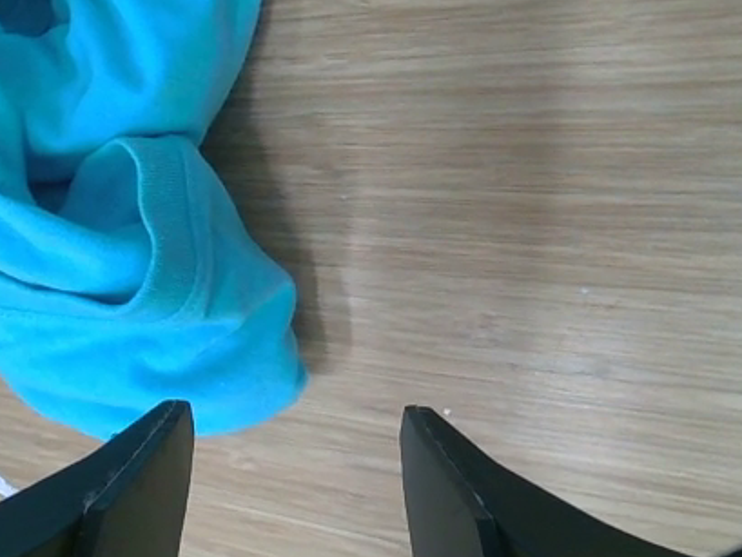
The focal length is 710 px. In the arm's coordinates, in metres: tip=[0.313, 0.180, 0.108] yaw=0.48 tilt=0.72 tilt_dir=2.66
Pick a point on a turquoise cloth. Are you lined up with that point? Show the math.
Turquoise cloth: at (55, 224)
Spot straight below the gripper: (426, 311)
Error right in the picture: about -0.078 m
Error up in the picture: about 0.034 m
Picture right, in the arm's axes = (cos(yaw), sin(yaw)) = (cos(0.48), sin(0.48)) = (0.887, 0.462)
Picture up, in the arm's axes = (-sin(yaw), cos(yaw)) = (-0.462, 0.887)
Move = error right * picture right + error up * picture up = -0.078 * (0.887, 0.462) + 0.034 * (-0.462, 0.887) = (-0.085, -0.006) m
New position = tip + move = (0.313, 0.180) + (-0.085, -0.006) = (0.228, 0.174) m
Distance to move = sqrt((-0.085)^2 + (-0.006)^2) = 0.085 m
Lined up (within 0.02 m)? 0.085 >= 0.02, so no
